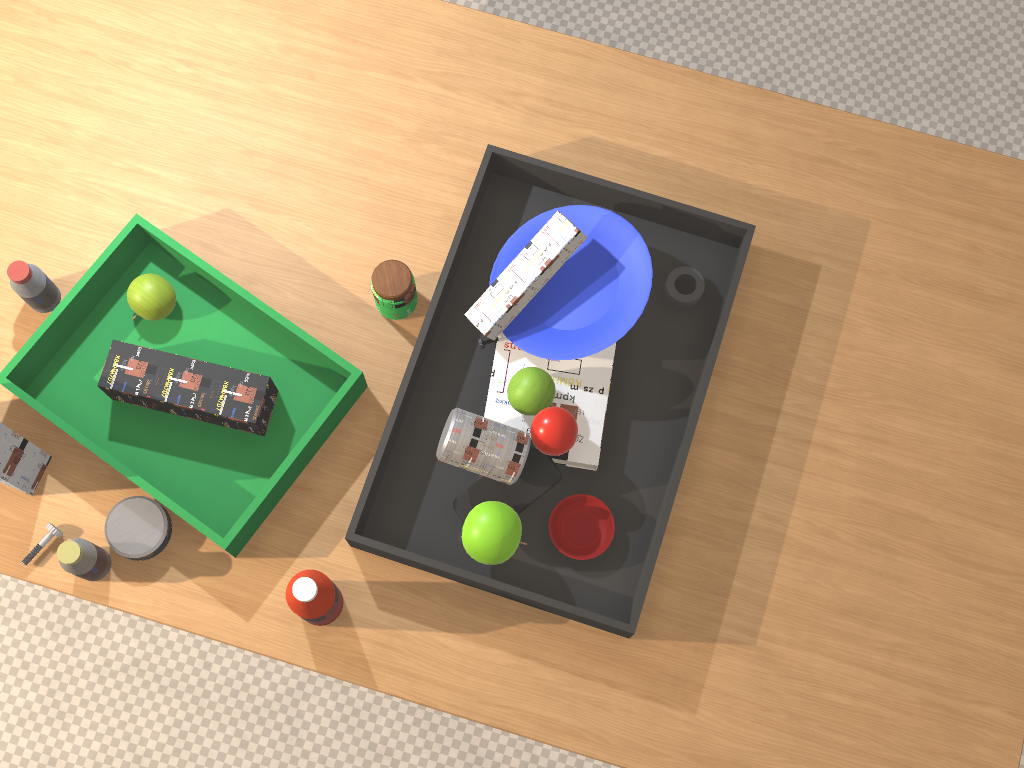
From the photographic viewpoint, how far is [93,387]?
73.33 inches

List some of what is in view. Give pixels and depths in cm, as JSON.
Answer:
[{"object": "plate", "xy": [582, 287], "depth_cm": 184.4}]

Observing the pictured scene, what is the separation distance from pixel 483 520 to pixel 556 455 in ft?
0.459

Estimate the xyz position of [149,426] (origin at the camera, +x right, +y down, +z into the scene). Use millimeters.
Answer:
(-509, 60, 1848)

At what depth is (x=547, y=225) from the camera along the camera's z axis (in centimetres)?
180.1

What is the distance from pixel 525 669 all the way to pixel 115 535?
581mm

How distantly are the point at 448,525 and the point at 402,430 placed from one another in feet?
0.492

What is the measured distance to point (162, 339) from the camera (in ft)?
6.177

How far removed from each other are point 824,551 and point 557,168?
0.655m

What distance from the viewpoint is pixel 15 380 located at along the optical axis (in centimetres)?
181.9

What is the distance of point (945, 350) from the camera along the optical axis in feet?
6.223

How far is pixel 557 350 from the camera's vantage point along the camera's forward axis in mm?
1811

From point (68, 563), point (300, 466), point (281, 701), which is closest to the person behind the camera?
point (68, 563)

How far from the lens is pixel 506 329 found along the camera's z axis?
1.841 m

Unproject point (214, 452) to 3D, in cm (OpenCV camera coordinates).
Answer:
(-41.6, 9.6, 184.0)

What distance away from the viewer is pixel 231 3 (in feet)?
6.669

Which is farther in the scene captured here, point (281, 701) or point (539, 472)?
point (281, 701)

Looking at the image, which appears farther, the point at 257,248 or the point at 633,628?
the point at 257,248
